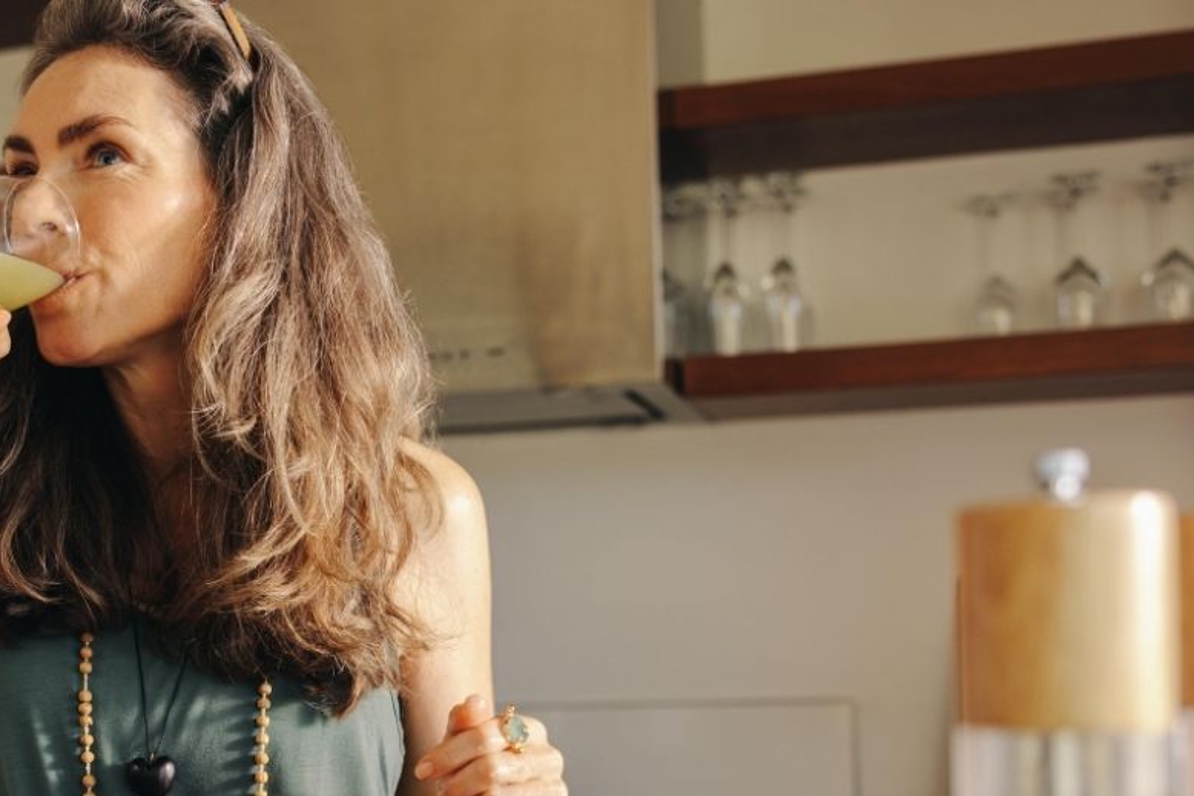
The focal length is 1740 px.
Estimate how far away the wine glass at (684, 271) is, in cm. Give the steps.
Opposite edges: (682, 184), (686, 356)
Physical span ≈ 25.8 cm
Span in pixels = √((686 - 682)² + (356 - 184)²) = 172 px
Depth = focal length × physical span / span in pixels = 1740 × 25.8 / 172 = 261.0 cm
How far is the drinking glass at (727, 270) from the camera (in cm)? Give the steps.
Opposite edges: (730, 179), (728, 356)
Physical span ≈ 26.4 cm
Span in pixels = √((730 - 728)² + (356 - 179)²) = 177 px
Depth = focal length × physical span / span in pixels = 1740 × 26.4 / 177 = 259.5 cm
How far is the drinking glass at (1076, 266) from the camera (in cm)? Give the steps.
Opposite edges: (1073, 171), (1078, 328)
Physical span ≈ 22.4 cm
Span in pixels = √((1078 - 1073)² + (328 - 171)²) = 157 px
Depth = focal length × physical span / span in pixels = 1740 × 22.4 / 157 = 248.3 cm
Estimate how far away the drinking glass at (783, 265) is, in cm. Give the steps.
Opposite edges: (783, 172), (786, 352)
Physical span ≈ 26.7 cm
Span in pixels = √((786 - 783)² + (352 - 172)²) = 180 px
Depth = focal length × physical span / span in pixels = 1740 × 26.7 / 180 = 258.1 cm
